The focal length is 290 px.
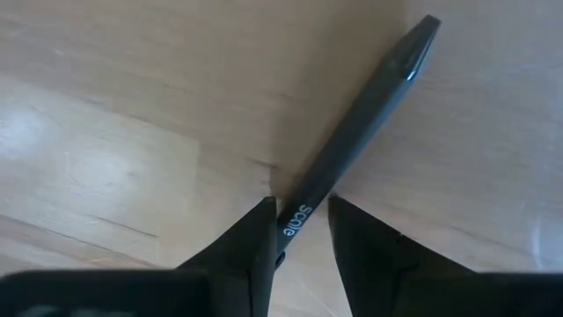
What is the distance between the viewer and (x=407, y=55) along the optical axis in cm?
6.9

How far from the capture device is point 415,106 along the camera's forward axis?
0.077 m

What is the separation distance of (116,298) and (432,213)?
94 mm

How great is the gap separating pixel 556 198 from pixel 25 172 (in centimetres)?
20.1

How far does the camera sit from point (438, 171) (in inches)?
3.40

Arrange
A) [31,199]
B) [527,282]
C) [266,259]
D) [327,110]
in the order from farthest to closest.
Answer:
[31,199], [327,110], [266,259], [527,282]

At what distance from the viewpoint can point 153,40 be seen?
7.9 cm

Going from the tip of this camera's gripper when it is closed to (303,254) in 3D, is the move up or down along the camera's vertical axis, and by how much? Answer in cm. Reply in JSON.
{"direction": "down", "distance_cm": 2.2}

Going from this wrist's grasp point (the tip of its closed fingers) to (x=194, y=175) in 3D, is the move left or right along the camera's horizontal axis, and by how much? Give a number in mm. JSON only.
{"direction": "left", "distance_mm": 43}

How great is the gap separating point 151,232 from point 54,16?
92mm

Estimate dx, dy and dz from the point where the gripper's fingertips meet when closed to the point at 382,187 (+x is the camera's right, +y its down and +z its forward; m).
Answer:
(0.023, -0.008, -0.016)

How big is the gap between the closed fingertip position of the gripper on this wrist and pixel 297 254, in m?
0.024

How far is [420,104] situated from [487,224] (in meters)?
0.052

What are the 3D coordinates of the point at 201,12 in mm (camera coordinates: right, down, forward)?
(-21, -38, 73)

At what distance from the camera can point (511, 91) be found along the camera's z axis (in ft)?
0.225

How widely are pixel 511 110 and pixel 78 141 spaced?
0.468 feet

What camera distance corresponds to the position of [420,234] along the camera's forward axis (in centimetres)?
10.1

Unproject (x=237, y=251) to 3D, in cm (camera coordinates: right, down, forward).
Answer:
(-1.0, 2.0, 6.1)

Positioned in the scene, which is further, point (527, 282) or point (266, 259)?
point (266, 259)

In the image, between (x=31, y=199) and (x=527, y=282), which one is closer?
(x=527, y=282)

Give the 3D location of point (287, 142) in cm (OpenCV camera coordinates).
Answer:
(0.2, -0.5, 9.1)

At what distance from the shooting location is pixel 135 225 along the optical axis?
0.132 metres

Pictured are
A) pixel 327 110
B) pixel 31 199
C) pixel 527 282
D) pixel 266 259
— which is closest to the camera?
pixel 527 282

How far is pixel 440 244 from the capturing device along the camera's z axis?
0.102 metres

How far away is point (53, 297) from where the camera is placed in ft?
0.111

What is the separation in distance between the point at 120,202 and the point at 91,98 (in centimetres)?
5.0
